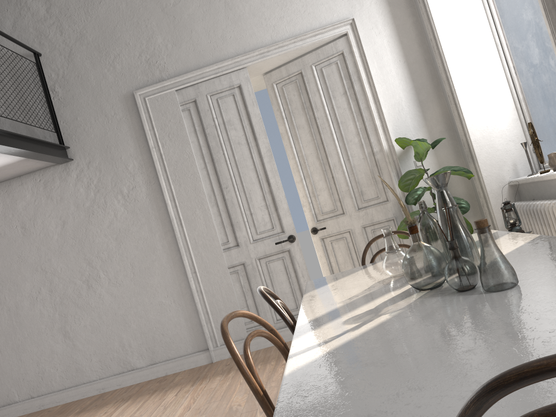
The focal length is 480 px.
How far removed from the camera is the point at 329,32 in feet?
16.0

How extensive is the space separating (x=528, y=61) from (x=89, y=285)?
4689mm

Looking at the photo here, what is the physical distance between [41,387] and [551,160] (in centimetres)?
535

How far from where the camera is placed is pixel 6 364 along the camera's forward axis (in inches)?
205

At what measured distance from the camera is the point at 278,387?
3.59 m

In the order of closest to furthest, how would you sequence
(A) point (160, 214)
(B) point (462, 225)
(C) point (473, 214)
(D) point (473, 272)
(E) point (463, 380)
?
(E) point (463, 380) → (D) point (473, 272) → (B) point (462, 225) → (C) point (473, 214) → (A) point (160, 214)

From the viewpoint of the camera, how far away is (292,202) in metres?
46.6

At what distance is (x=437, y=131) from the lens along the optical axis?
4766mm

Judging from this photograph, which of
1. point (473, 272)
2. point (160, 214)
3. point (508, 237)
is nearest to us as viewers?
point (473, 272)

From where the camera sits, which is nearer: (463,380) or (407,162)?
(463,380)

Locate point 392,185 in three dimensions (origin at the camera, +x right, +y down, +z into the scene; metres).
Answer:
(1.15, -0.27, 4.83)

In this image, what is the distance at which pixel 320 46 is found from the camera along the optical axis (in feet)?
16.5

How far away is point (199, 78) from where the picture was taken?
4992 millimetres

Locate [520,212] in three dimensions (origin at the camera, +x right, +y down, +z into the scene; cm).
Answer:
(202, 0, 402)

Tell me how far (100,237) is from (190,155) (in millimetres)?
1302

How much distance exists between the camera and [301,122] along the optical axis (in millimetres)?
5228

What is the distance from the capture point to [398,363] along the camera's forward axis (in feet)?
3.50

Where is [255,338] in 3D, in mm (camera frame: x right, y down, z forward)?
(-230, 1283, 4908)

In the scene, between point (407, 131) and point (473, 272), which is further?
point (407, 131)

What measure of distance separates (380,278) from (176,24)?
391cm

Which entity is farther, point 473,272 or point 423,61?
point 423,61

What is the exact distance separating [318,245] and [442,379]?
436cm

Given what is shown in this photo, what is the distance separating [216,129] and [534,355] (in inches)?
173
